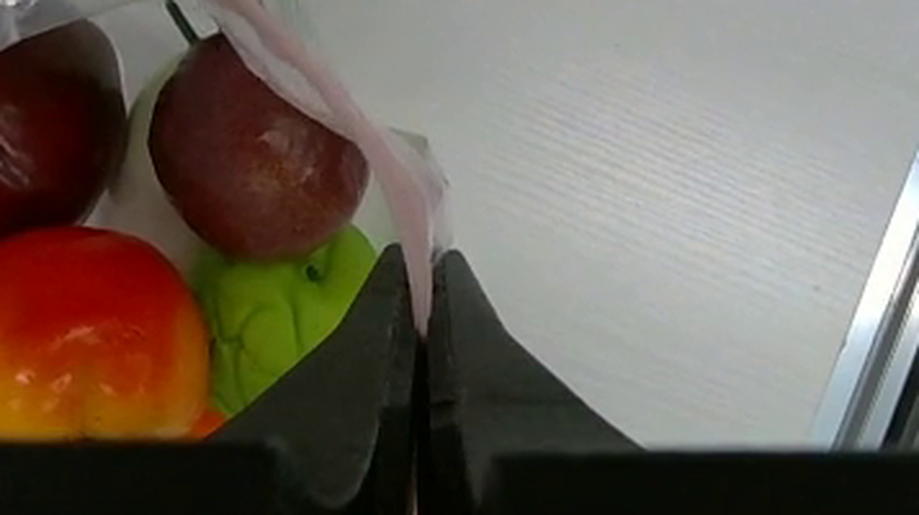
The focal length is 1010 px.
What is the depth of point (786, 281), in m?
0.395
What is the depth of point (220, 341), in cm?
30.4
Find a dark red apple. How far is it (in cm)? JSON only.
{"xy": [261, 178], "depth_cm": 28.3}
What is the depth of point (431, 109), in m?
0.404
